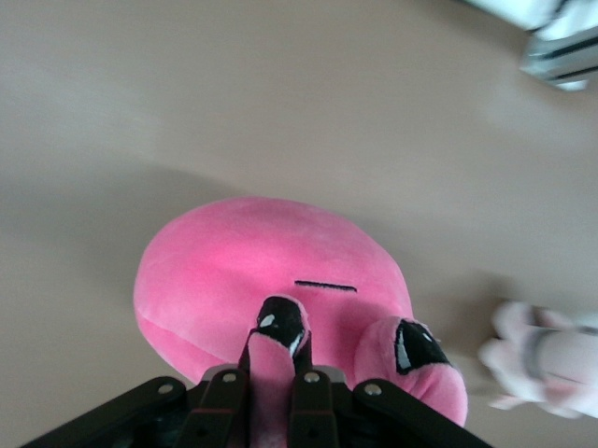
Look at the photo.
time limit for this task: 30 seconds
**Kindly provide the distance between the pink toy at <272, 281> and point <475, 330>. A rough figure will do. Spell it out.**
Sixteen inches.

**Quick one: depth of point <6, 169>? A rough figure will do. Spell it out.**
Thirteen inches.

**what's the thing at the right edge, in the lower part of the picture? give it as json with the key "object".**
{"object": "pale pink and grey plush toy"}

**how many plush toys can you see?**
two plush toys

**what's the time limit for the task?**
the time limit is 30 seconds.

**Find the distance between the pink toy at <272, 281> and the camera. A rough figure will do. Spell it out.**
Seven inches.

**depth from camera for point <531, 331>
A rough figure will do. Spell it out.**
Eighteen inches.

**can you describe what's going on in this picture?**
a black gripper is reaching toward a bright pink plush toy with black patches on its stubby ends. there's a blurry, paler plush off to the side and part of a shiny object in a top corner. everything is on a plain beige-grey surface.

